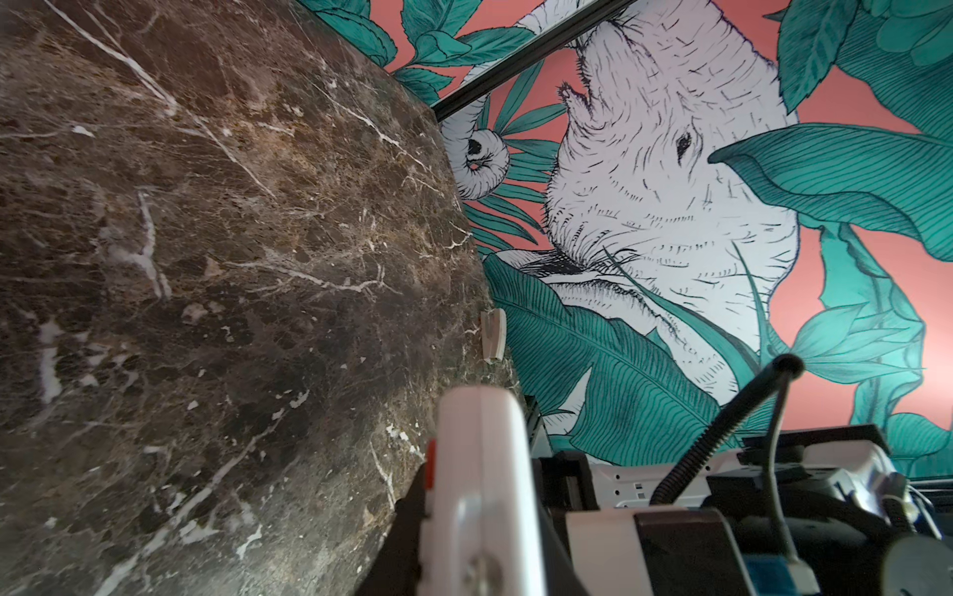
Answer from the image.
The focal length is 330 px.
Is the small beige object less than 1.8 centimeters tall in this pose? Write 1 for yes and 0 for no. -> 0
